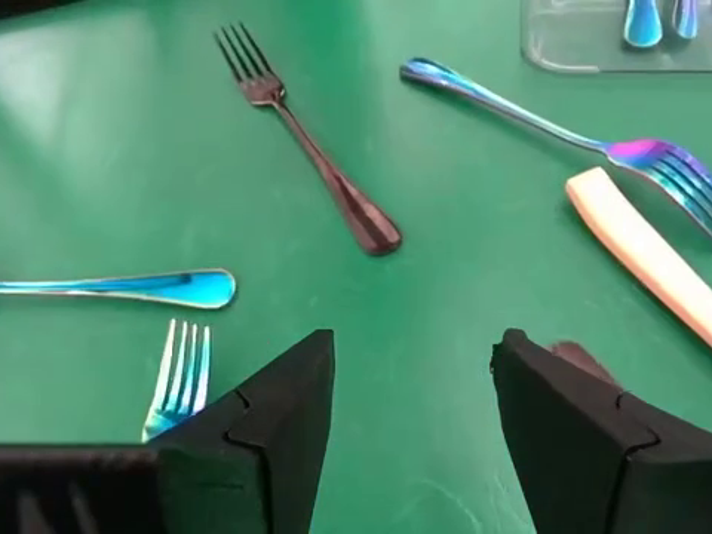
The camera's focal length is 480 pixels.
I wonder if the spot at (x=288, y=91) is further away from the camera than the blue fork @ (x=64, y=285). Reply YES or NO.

YES.

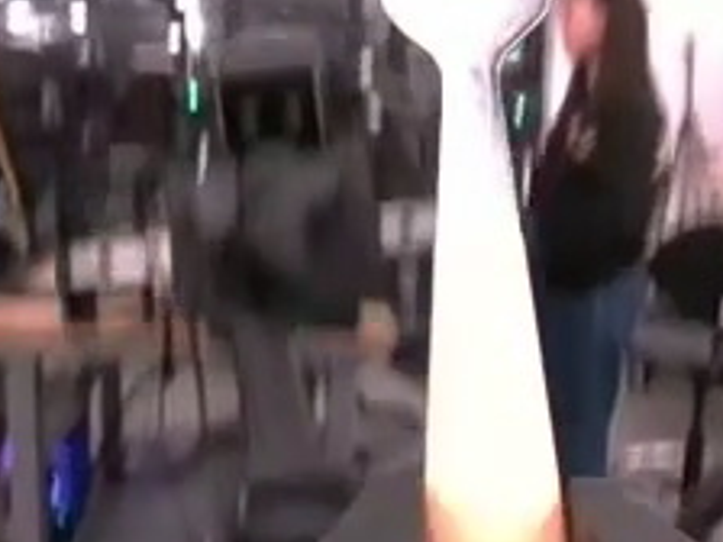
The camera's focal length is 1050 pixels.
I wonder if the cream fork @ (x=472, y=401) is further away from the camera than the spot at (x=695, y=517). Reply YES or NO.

NO.

